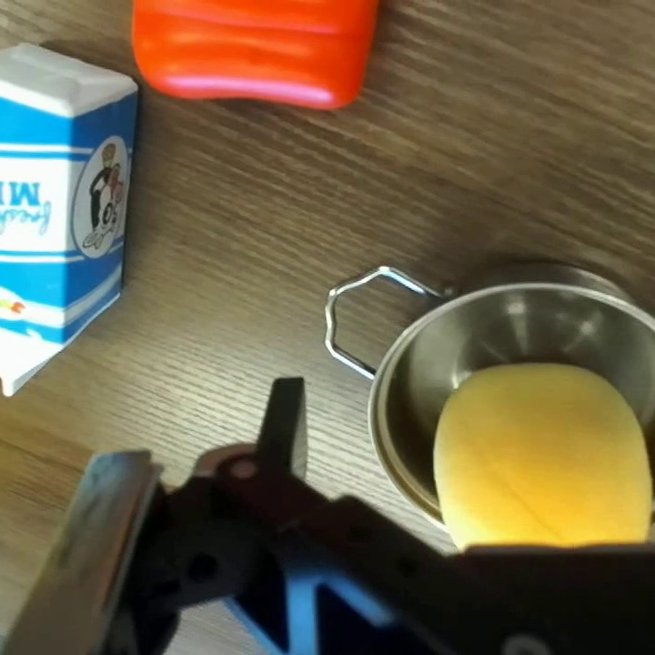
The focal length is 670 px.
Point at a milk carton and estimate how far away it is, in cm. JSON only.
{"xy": [32, 110], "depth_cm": 17.2}
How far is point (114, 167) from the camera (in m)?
0.20
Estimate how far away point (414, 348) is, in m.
0.21
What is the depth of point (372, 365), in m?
0.23
